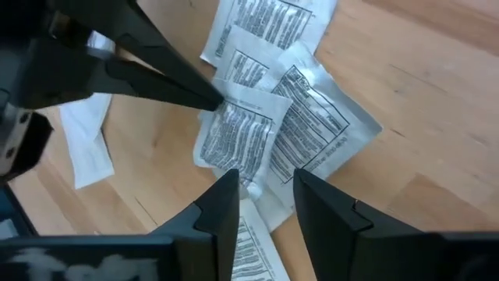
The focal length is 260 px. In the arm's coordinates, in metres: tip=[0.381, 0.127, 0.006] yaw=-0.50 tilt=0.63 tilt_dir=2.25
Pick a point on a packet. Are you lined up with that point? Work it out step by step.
Packet: pixel (247, 181)
Going straight down, the gripper lands at: (283, 178)
Error right in the picture ≈ -0.019 m
Error up in the picture ≈ -0.005 m
Picture right, in the arm's axes = (cos(yaw), sin(yaw)) = (cos(-0.50), sin(-0.50)) = (0.878, -0.479)
Picture up, in the arm's axes = (-sin(yaw), cos(yaw)) = (0.479, 0.878)
Move = error right × picture right + error up × picture up = -0.019 × (0.878, -0.479) + (-0.005) × (0.479, 0.878) = (-0.019, 0.005) m
Goal = tip + move = (0.381, 0.127) + (-0.019, 0.005) = (0.362, 0.132) m
Length of the move = √((-0.019)² + 0.005²) = 0.01965 m
Lined up (within 0.02 m)? 0.01965 < 0.02, so yes
